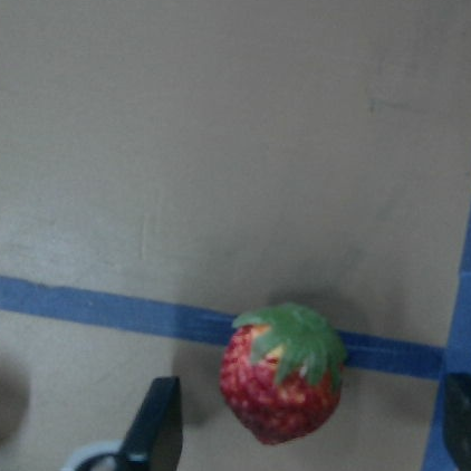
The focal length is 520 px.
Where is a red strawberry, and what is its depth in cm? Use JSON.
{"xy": [285, 356], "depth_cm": 12.2}
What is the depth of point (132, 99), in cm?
14.2
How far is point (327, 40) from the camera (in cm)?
13.9
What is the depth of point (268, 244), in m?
0.146
